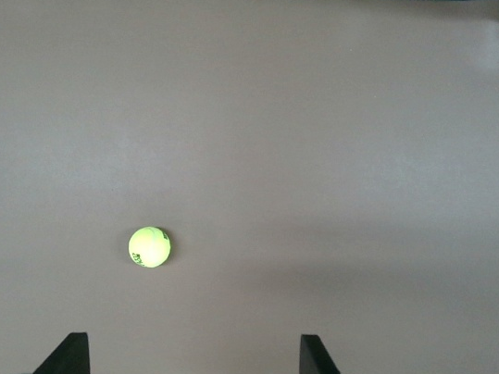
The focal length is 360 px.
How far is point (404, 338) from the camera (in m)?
0.651
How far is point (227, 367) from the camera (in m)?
0.657
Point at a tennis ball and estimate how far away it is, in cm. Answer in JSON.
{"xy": [149, 243], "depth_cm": 58.3}
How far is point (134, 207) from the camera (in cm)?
63.0
